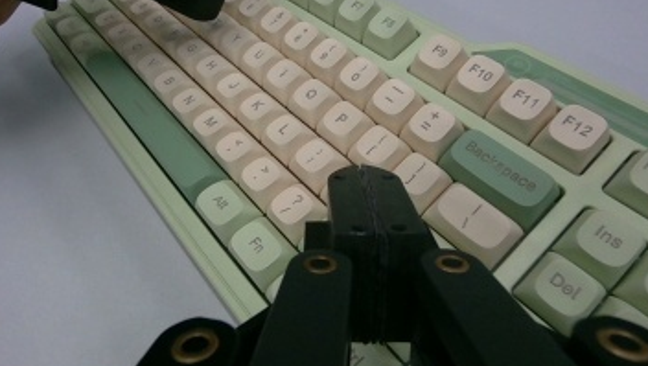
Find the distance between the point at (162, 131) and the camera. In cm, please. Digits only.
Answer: 17.4
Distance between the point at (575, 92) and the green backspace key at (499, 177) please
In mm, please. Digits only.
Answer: 49
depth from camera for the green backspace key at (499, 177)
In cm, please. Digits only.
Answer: 12.9
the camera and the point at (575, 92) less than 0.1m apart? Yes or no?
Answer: no
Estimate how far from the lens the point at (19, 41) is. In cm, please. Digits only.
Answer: 28.1
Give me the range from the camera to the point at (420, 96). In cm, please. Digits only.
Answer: 15.7
